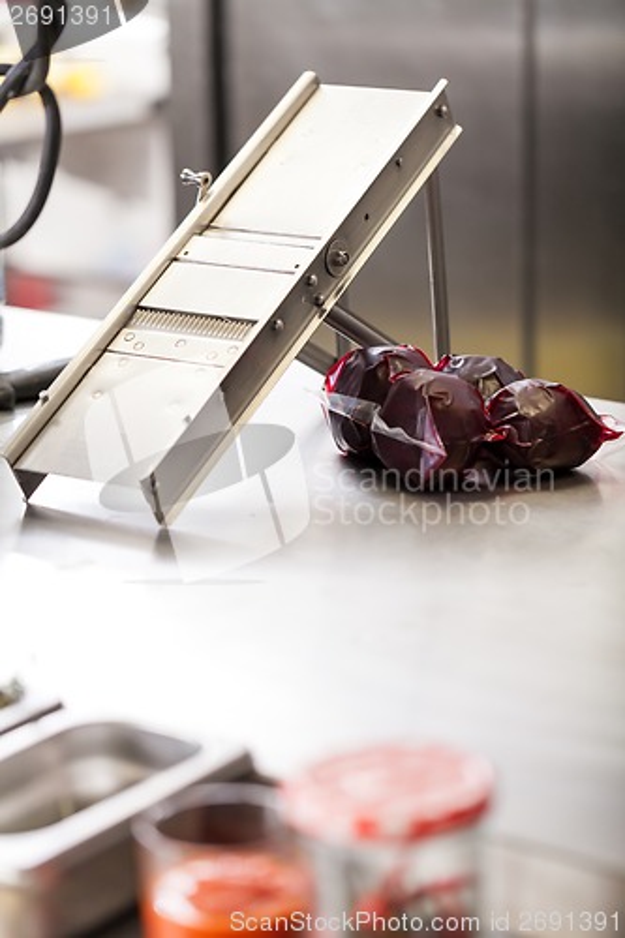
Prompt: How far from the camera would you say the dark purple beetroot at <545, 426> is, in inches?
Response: 58.3 in

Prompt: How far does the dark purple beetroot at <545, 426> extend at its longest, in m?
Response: 0.080 m

